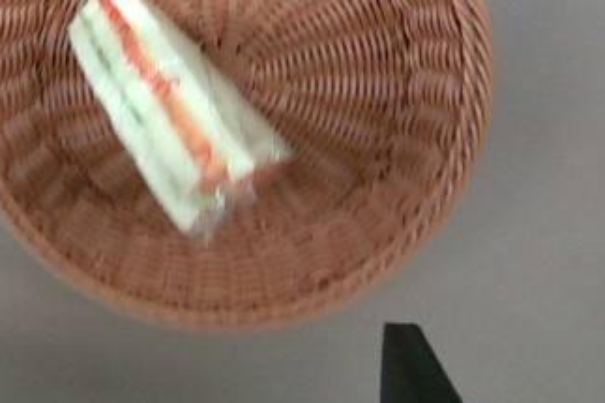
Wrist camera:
Planning a pinch grasp: is the sandwich near 177,100 narrower than the 80mm finger gap? (yes/no)
yes
What's the range from the camera to the sandwich near 177,100 (mm)? No need to be exact. Use a full sentence.
The distance between the lens and the sandwich near 177,100 is 351mm.
